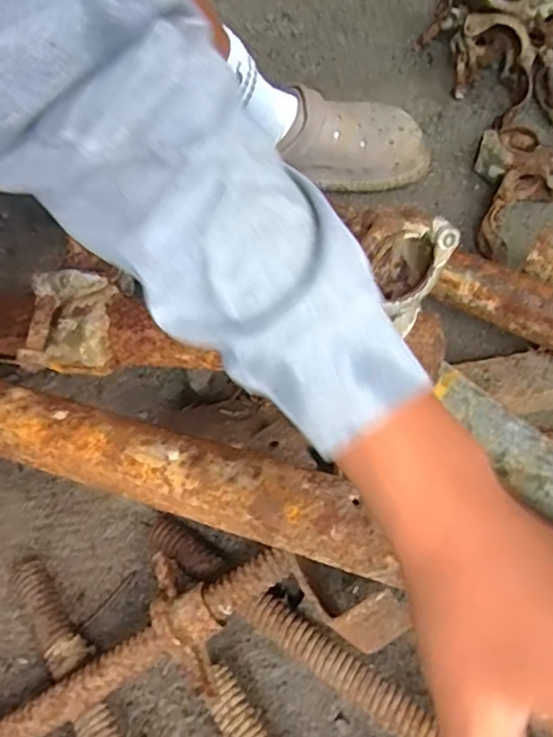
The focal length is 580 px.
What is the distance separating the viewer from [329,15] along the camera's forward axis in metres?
0.788

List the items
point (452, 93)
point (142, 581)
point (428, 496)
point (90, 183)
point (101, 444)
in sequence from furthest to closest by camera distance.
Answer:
point (452, 93), point (142, 581), point (101, 444), point (90, 183), point (428, 496)

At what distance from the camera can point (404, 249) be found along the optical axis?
14.29 inches

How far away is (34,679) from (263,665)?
0.607ft

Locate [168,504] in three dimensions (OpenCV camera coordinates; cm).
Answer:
(-6.2, 8.2, 35.9)

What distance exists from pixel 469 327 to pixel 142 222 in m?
0.421

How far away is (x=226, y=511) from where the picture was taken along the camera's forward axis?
0.344m

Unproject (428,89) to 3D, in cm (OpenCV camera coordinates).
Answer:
(19.4, -35.0, 71.4)

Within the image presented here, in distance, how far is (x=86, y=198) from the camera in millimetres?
264

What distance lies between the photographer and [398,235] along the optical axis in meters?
0.317

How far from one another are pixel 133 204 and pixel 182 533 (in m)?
0.331

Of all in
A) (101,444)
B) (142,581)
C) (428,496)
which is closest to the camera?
(428,496)

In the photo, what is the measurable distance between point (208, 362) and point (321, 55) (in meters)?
0.536

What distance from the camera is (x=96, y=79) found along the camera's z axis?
23.9 centimetres

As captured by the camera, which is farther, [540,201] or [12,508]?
[540,201]

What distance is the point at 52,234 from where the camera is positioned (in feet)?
2.279

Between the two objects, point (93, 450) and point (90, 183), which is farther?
point (93, 450)

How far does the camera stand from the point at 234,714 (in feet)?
1.393

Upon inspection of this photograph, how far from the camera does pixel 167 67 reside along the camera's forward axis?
237 mm

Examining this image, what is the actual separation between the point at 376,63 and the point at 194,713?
751mm

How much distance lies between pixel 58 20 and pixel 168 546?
38.9 cm

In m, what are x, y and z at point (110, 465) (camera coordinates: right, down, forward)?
(-0.097, 0.059, 0.367)
